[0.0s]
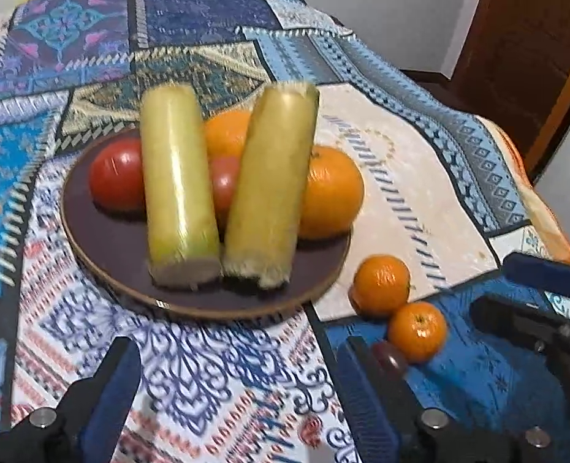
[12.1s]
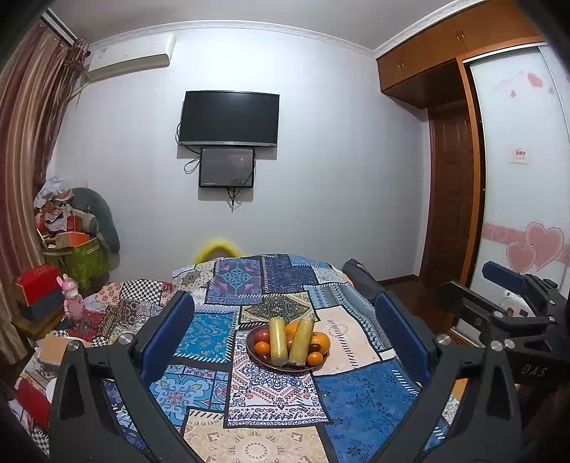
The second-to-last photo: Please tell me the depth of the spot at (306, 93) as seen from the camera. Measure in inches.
7.7 inches
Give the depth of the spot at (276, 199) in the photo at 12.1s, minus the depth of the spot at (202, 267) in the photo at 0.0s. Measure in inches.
58.5 inches
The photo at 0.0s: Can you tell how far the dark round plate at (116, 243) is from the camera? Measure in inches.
7.9 inches
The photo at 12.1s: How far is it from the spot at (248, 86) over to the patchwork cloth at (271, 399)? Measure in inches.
72.9 inches
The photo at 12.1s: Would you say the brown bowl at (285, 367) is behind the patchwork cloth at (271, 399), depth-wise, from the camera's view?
yes
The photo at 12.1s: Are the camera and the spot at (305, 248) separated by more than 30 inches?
yes
